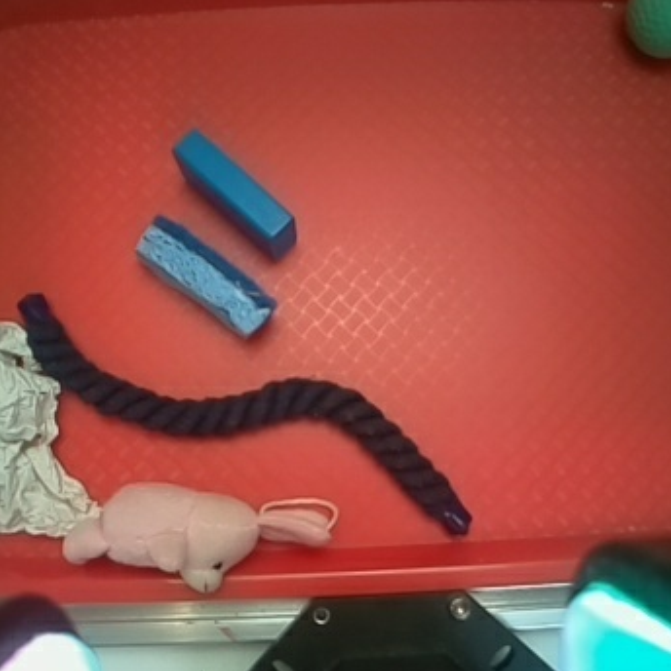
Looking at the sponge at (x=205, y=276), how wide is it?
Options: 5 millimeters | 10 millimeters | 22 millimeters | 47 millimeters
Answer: 22 millimeters
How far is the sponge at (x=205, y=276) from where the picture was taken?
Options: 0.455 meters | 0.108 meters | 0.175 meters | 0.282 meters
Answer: 0.282 meters
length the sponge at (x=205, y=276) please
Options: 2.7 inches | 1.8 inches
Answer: 2.7 inches
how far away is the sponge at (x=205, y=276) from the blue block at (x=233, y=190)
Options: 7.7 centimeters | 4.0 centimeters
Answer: 4.0 centimeters
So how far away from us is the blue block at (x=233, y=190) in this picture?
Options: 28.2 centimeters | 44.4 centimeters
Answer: 28.2 centimeters
